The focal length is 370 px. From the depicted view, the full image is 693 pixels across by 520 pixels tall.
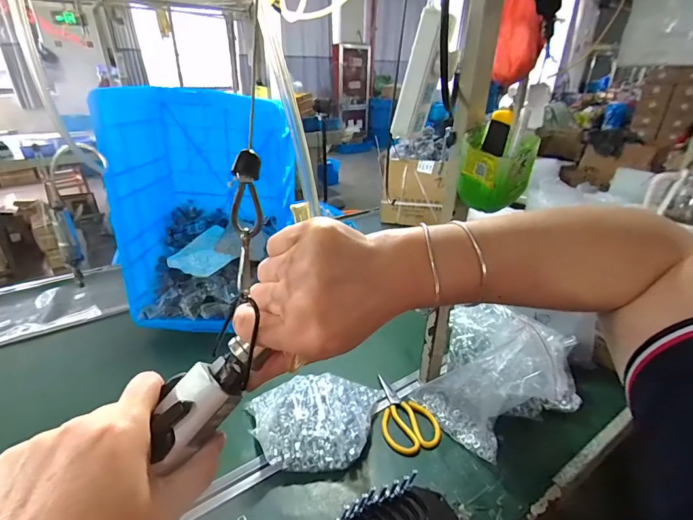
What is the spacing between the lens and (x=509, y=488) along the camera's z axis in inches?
24.01

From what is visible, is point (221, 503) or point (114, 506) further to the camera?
point (221, 503)

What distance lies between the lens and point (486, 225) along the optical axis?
0.247 m

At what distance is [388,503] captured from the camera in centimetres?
56.0

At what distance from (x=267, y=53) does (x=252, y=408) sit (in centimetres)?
88.1

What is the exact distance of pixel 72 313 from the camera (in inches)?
40.34

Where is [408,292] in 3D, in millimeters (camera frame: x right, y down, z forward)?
(39, 20, 232)

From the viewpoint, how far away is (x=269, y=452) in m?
0.608

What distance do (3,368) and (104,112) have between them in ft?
2.287

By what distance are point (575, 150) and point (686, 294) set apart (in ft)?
7.483

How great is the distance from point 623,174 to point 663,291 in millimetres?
1780

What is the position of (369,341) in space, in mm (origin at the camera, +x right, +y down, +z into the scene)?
(53, 186, 851)

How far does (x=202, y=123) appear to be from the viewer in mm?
1028

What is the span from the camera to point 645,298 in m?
0.239

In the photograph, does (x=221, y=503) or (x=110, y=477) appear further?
(x=221, y=503)

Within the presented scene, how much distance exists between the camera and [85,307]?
103.8cm

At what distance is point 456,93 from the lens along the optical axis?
54.3 centimetres

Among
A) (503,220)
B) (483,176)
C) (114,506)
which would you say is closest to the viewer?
(114,506)

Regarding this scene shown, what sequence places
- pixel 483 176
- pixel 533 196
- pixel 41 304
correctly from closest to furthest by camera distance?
pixel 483 176 → pixel 41 304 → pixel 533 196

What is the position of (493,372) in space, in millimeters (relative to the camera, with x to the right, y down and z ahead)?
(274, 209, 690)

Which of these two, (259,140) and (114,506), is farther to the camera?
(259,140)

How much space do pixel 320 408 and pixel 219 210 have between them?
2.215 feet

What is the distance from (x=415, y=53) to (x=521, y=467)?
2.260ft
